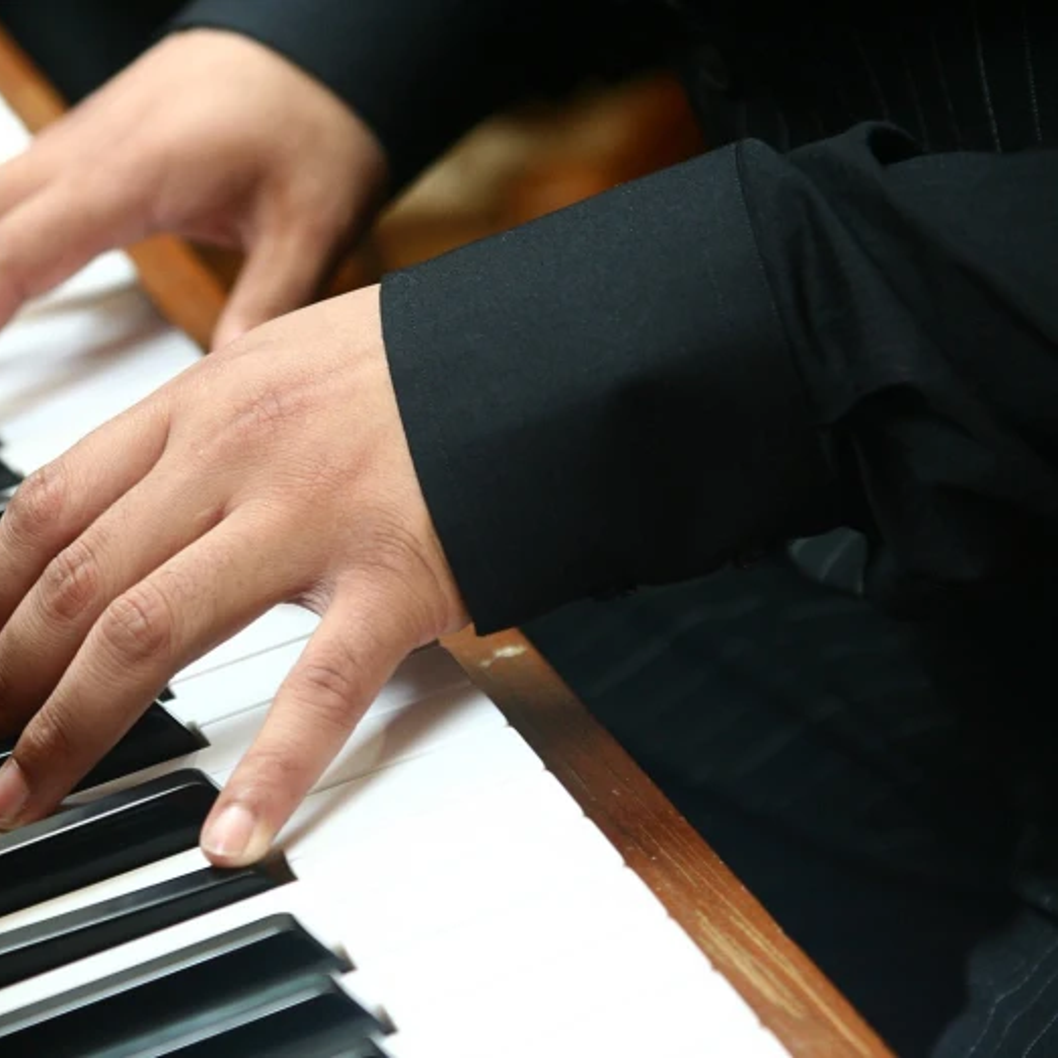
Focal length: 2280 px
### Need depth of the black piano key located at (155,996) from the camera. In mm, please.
That's 426 millimeters.

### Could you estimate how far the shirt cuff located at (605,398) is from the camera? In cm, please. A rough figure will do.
The depth is 47 centimeters.

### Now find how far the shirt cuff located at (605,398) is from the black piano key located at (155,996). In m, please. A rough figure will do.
It comes to 0.15 meters.

